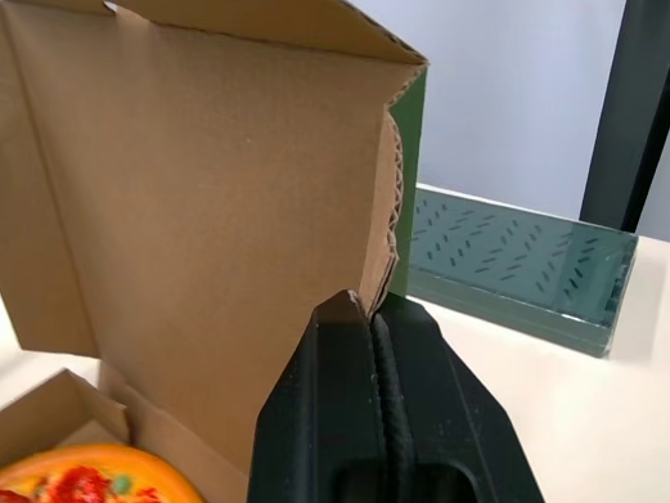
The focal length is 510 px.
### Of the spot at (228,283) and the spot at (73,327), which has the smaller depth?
The spot at (228,283)

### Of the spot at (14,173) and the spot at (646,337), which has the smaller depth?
The spot at (14,173)

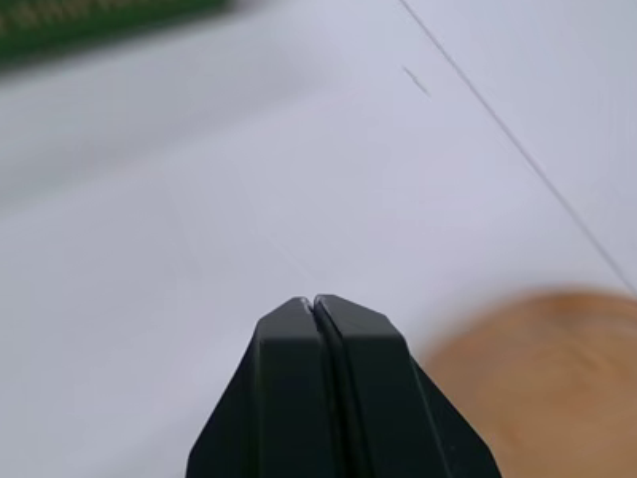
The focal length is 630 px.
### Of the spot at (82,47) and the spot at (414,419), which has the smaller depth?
The spot at (414,419)

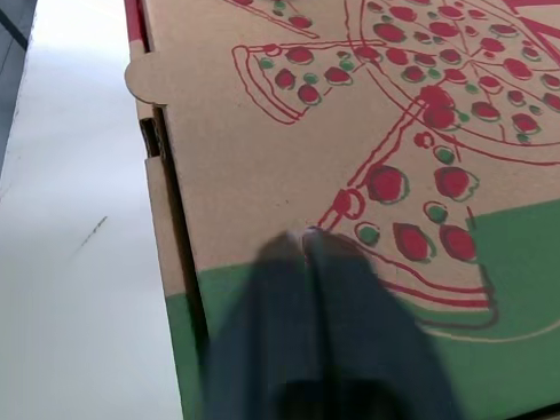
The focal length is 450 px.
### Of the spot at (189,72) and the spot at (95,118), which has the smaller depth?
The spot at (189,72)

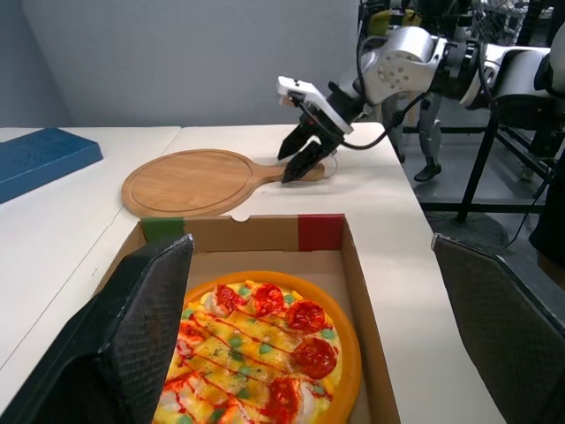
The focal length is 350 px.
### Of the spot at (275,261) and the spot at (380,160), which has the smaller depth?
The spot at (275,261)

